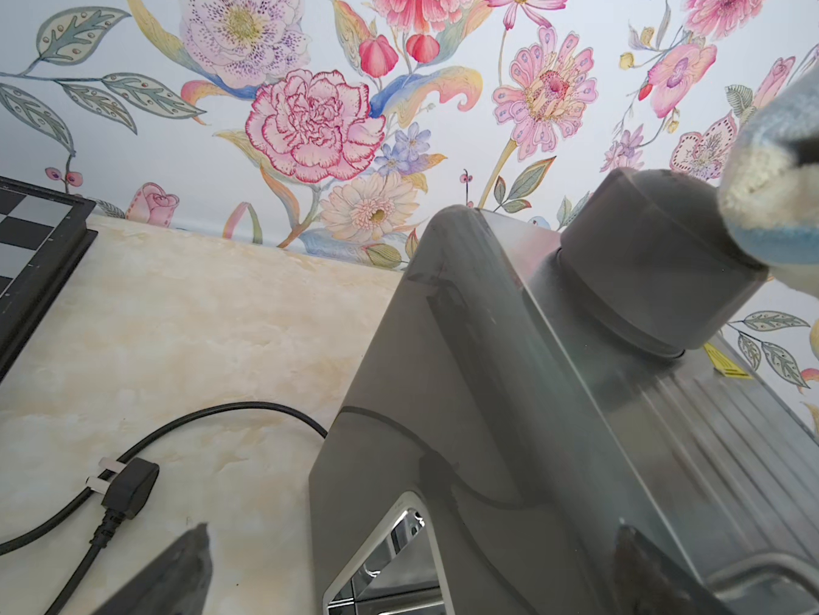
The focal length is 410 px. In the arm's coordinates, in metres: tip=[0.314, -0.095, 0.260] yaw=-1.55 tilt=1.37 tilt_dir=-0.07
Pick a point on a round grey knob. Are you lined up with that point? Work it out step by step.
Round grey knob: pixel (648, 262)
Where the gripper would land if lowered vertically: below the image
Error right in the image ~ 0.070 m
Error up in the image ~ 0.084 m
Image right, in the arm's axes = (cos(yaw), sin(yaw)) = (cos(-1.55), sin(-1.55)) = (0.021, -1.000)
Image up, in the arm's axes = (-sin(yaw), cos(yaw)) = (1.000, 0.021)
Move = error right * image right + error up * image up = 0.070 * (0.021, -1.000) + 0.084 * (1.000, 0.021) = (0.085, -0.068) m
New position = tip + move = (0.314, -0.095) + (0.085, -0.068) = (0.399, -0.163) m
Distance to move = sqrt(0.085**2 + (-0.068)**2) = 0.109 m
Lined up (within 0.02 m)? 0.109 >= 0.02, so no
